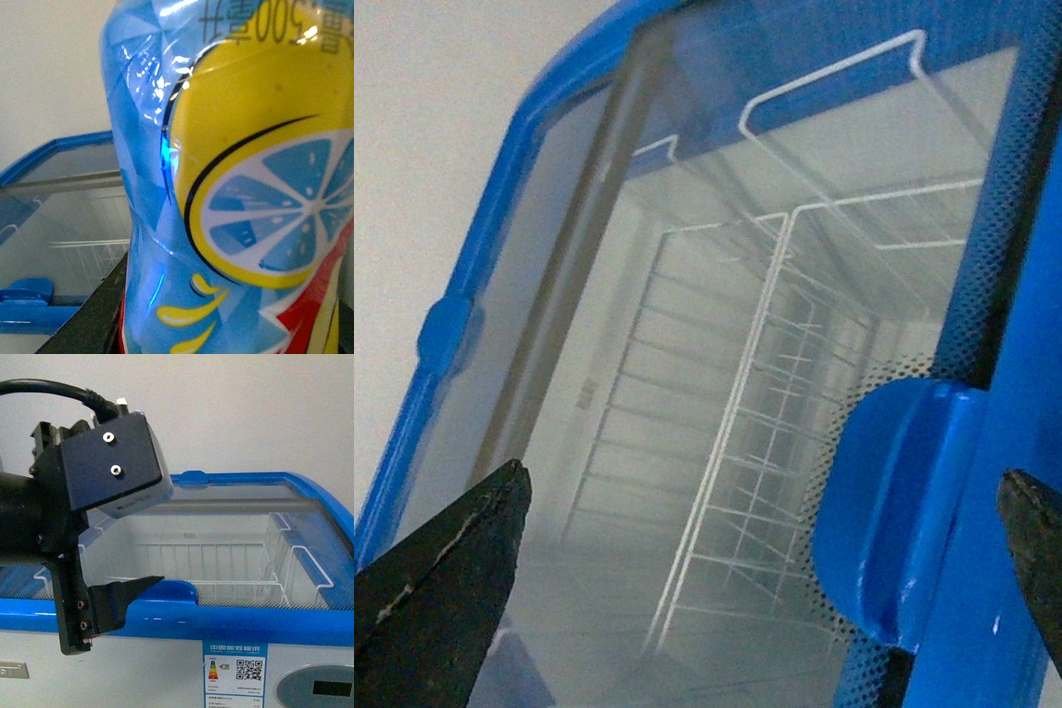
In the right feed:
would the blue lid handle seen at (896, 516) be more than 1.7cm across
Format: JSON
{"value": true}
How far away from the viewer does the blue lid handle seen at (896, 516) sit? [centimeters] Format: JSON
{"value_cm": 16.2}
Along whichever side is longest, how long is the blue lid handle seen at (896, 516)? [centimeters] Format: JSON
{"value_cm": 7.3}
